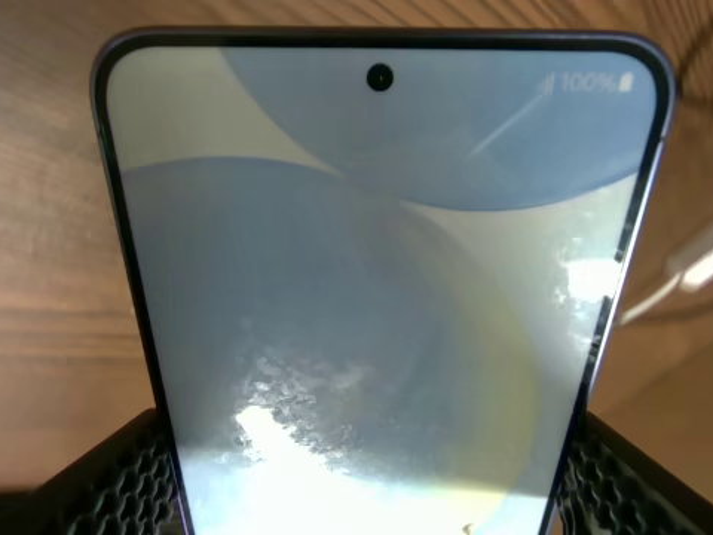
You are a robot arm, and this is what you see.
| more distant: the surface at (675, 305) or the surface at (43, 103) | The surface at (675, 305). |
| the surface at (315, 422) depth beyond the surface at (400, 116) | 0.9 inches. |
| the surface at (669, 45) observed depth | 10.4 inches. |
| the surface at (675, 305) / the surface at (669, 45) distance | 16.8 inches. |
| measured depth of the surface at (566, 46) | 2.3 inches. |
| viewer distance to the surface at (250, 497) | 3.7 inches. |
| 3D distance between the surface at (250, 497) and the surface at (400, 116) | 3.0 inches. |
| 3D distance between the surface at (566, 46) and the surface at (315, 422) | 2.7 inches. |
